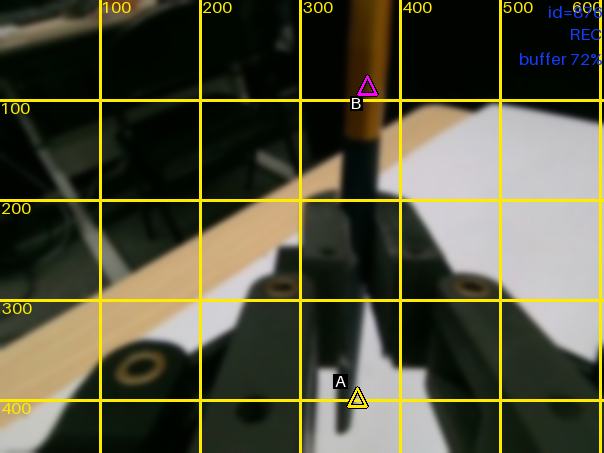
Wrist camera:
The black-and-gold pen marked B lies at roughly 2.9 in from the camera.
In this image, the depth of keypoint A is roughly 9.7 in.
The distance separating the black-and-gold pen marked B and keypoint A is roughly 8.6 in.
